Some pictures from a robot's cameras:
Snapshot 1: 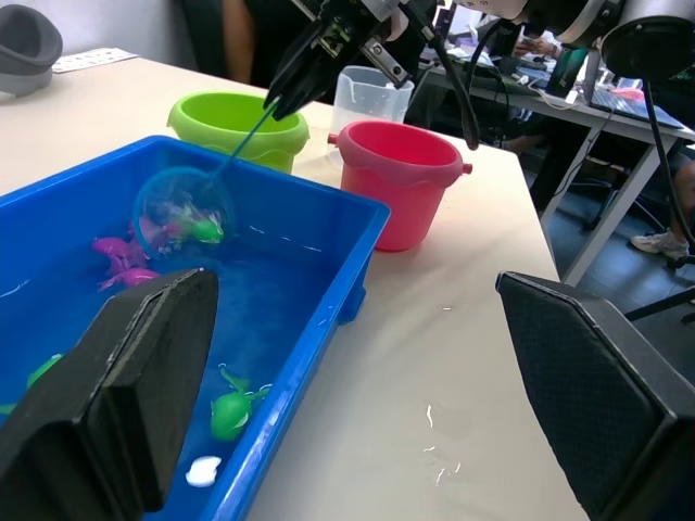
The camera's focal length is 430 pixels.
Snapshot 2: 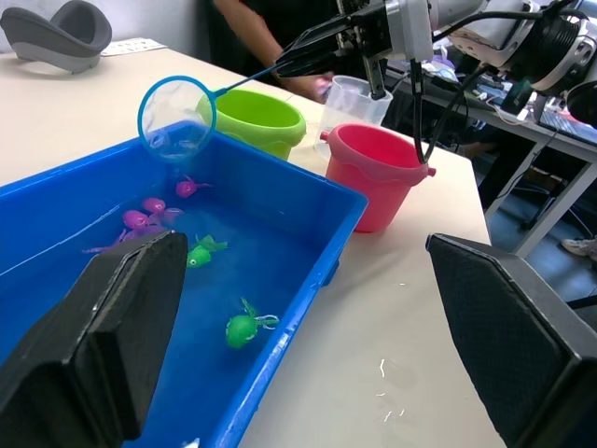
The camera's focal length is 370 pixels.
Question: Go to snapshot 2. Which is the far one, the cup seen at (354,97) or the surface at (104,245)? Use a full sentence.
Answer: As for the cup seen at (354,97) and the surface at (104,245), the farther away is the cup seen at (354,97).

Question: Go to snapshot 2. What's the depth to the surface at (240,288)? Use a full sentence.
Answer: The surface at (240,288) appears at a camera distance of 293 millimeters.

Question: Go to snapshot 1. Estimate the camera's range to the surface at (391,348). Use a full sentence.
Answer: The depth of the surface at (391,348) is 308 millimeters.

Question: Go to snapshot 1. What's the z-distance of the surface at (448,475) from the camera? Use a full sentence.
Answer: The distance between the lens and the surface at (448,475) is 238 millimeters.

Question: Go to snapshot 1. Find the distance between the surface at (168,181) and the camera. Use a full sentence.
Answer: From where the picture was taken, the surface at (168,181) is about 320 millimeters away.

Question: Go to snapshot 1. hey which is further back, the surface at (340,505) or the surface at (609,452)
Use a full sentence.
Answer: Of the surface at (340,505) and the surface at (609,452), the one farther from the camera is the surface at (340,505).

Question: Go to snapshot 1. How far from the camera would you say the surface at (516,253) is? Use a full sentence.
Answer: Measured from the camera, the surface at (516,253) is 460 millimeters away.

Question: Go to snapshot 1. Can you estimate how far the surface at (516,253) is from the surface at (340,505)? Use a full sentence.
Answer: The real-world distance between the surface at (340,505) and the surface at (516,253) is approximately 337 millimeters.

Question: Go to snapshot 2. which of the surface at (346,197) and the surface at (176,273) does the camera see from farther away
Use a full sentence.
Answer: Of the two, the surface at (346,197) and the surface at (176,273), the farther is the surface at (346,197).

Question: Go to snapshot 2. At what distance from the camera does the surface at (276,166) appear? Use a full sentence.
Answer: Seen from the camera, the surface at (276,166) lies at a depth of 345 millimeters.

